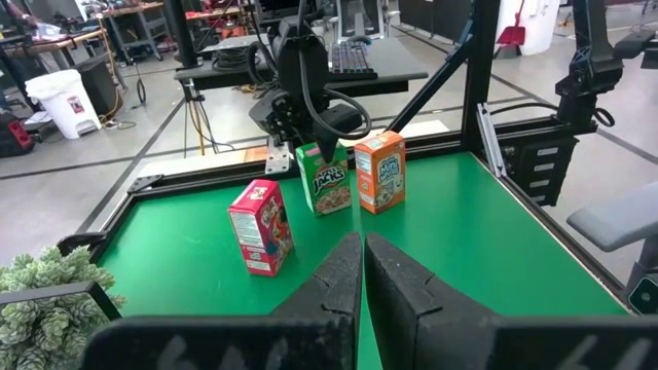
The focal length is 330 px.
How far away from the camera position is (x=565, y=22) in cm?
456.8

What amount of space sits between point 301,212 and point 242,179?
0.180 metres

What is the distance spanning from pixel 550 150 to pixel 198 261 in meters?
0.749

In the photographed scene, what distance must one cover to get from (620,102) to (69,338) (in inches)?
142.33

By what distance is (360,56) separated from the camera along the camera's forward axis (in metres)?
1.197

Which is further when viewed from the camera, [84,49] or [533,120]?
[84,49]

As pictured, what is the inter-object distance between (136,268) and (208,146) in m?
0.896

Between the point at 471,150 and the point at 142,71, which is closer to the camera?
the point at 471,150

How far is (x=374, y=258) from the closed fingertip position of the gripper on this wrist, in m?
0.024

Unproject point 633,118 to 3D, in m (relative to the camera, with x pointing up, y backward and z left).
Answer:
(0.514, -2.432, -2.228)

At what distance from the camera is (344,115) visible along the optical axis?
437mm

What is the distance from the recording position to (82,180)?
268.3 cm

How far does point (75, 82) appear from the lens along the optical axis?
132.75 inches

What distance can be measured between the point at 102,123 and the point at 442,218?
428.6 cm

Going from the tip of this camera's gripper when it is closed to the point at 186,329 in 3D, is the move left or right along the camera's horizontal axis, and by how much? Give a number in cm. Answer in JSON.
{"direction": "left", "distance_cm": 2.6}

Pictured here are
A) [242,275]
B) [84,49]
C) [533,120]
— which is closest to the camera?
[242,275]

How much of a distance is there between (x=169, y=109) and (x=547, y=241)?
4242 mm

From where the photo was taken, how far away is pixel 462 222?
0.534 meters

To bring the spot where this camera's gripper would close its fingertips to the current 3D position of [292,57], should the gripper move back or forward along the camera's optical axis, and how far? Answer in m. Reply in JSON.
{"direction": "forward", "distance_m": 0.253}

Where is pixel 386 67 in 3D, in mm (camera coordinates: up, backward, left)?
(411, -1128, -183)

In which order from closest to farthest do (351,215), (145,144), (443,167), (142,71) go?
(351,215) < (443,167) < (145,144) < (142,71)

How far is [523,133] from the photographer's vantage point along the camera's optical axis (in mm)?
725

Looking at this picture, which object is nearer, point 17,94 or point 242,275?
point 242,275

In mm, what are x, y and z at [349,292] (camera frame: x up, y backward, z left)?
(-21, -66, -3)

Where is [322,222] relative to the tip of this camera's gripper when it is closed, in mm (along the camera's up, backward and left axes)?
(-40, -465, 27)

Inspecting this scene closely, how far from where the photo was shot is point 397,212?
0.576 metres

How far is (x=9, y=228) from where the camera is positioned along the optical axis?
2218 mm
